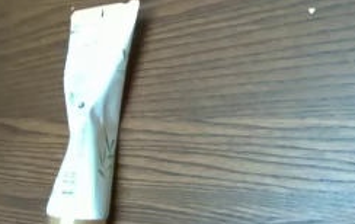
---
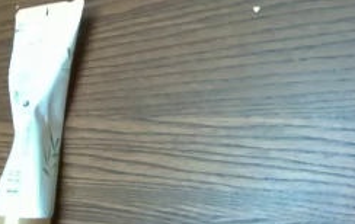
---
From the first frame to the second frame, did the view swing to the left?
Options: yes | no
no
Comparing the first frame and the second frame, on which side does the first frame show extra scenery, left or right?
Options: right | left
left
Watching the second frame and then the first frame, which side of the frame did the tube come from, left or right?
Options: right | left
left
